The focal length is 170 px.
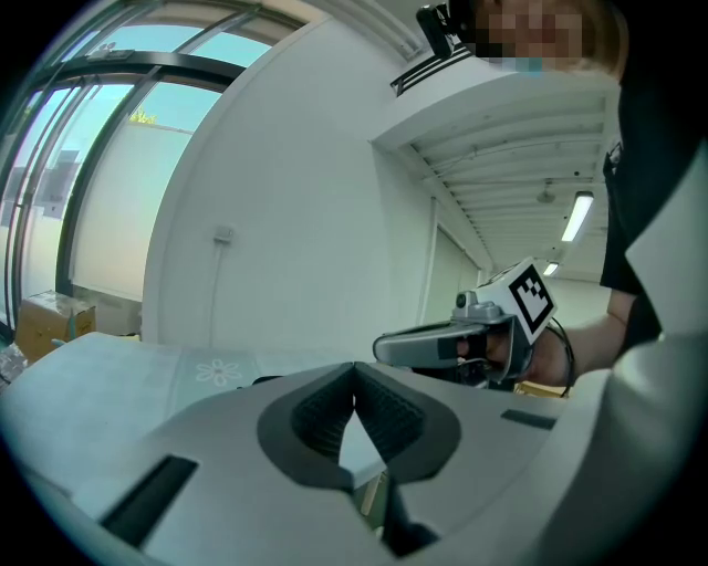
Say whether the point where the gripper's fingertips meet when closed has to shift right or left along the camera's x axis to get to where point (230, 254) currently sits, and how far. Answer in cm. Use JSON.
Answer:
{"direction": "left", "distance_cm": 66.2}

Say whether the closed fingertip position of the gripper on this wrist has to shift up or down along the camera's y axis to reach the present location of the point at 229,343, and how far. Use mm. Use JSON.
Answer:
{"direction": "down", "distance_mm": 285}

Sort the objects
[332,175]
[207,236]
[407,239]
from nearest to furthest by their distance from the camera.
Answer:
[207,236] < [332,175] < [407,239]

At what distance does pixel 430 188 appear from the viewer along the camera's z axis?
5.831 ft

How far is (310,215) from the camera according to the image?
3.288ft

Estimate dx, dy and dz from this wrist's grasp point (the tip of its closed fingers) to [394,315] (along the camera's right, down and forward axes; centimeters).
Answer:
(37.7, 26.4, 145.9)

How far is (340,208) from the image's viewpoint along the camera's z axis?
1.122 m

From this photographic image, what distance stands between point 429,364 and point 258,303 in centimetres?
95.5

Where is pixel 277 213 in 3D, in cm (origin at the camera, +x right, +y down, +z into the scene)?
(-45.0, -40.2, 88.2)

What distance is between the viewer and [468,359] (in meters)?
0.130

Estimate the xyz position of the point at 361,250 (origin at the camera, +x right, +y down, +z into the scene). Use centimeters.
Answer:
(5.2, -24.9, 126.3)

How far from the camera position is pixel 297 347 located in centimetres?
101.8

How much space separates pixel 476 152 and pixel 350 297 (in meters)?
1.878

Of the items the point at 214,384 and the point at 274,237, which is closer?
the point at 214,384

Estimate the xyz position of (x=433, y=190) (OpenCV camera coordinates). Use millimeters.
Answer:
(975, -1147, 1808)

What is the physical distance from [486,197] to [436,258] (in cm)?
113.1

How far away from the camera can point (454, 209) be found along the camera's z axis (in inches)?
82.88

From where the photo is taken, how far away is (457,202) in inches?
85.24

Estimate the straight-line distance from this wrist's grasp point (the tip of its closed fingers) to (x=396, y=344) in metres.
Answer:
0.046

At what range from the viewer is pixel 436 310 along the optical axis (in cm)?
239.8

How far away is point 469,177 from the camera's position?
5.201ft

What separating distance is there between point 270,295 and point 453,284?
9.617 feet

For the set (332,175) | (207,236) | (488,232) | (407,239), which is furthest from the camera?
(488,232)

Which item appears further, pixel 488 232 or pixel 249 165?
pixel 488 232

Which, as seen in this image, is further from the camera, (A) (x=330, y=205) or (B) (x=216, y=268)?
(A) (x=330, y=205)

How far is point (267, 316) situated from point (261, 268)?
0.930 feet

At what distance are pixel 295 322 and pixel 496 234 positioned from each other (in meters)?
3.676
